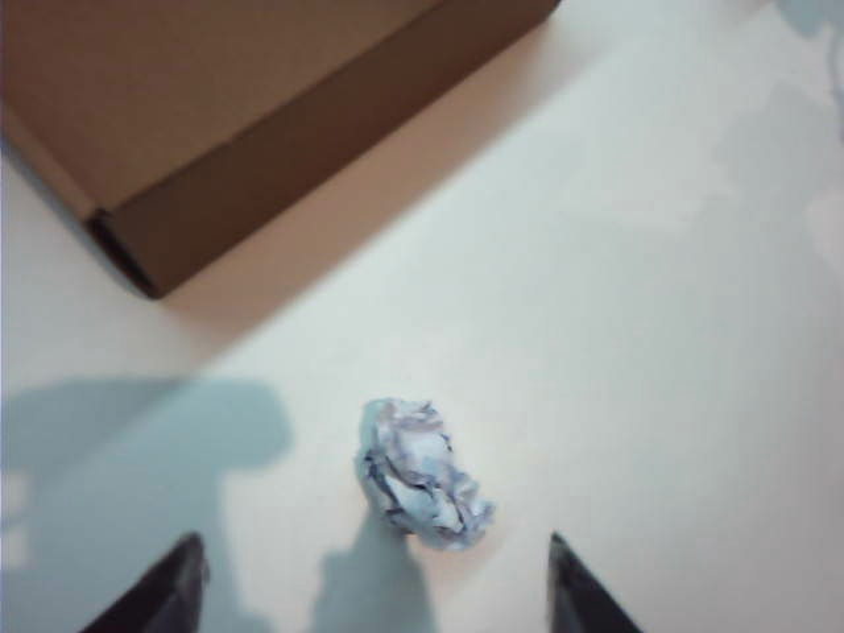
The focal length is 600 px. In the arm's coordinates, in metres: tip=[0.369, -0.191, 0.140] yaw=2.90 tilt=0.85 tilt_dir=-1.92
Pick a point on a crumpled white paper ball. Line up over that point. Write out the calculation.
Crumpled white paper ball: pixel (422, 471)
Where the gripper would land: (361, 541)
Error right in the picture ≈ 0.018 m
Error up in the picture ≈ 0.021 m
Picture right, in the arm's axes = (cos(yaw), sin(yaw)) = (cos(2.90), sin(2.90)) = (-0.971, 0.239)
Picture up, in the arm's axes = (-sin(yaw), cos(yaw)) = (-0.239, -0.971)
Move = error right × picture right + error up × picture up = 0.018 × (-0.971, 0.239) + 0.021 × (-0.239, -0.971) = (-0.022, -0.016) m
Target = tip + move = (0.369, -0.191) + (-0.022, -0.016) = (0.347, -0.207) m
Length of the move = √((-0.022)² + (-0.016)²) = 0.027 m
Lined up before moving (within 0.02 m)? 0.027 ≥ 0.02, so no
